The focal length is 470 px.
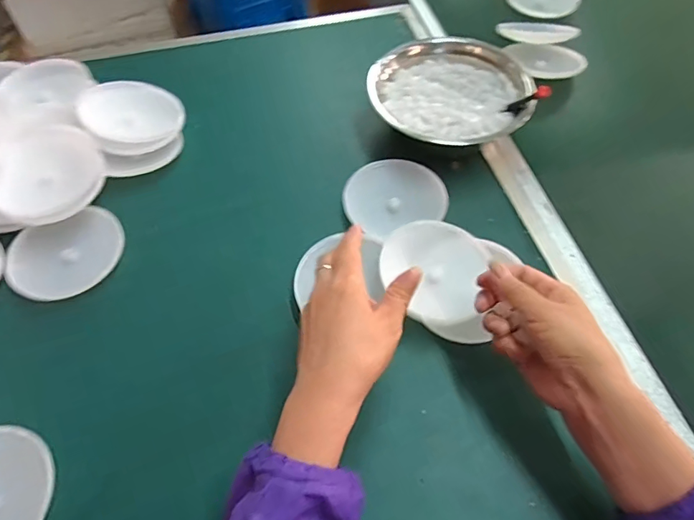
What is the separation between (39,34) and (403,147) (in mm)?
1911

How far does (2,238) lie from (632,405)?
588 mm

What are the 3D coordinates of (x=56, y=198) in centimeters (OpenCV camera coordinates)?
(-30.6, -6.5, 49.6)

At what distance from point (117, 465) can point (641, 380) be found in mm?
503

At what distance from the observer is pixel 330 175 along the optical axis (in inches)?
22.15

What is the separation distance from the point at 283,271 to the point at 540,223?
11.72 inches

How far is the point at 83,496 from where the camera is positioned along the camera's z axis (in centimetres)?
41.5

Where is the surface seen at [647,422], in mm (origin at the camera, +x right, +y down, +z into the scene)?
(194, 105, 299)

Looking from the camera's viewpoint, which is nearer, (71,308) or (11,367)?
(11,367)

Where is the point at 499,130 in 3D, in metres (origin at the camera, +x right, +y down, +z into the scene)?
(0.175, -0.149, 0.533)

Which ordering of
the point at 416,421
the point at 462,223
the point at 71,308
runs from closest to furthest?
the point at 416,421
the point at 71,308
the point at 462,223

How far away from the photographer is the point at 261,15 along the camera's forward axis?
69.41 inches

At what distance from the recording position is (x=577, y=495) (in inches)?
14.65

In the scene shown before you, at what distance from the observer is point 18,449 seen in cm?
38.5

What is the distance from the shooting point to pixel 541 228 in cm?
52.0

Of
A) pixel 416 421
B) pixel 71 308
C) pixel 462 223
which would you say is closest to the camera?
pixel 416 421

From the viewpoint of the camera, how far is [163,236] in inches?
20.80

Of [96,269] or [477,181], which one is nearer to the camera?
[96,269]

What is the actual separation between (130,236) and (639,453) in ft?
1.641

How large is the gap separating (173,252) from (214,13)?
61.36 inches

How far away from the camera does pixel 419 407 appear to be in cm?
41.9

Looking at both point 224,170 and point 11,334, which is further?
point 224,170

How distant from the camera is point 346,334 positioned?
1.054ft
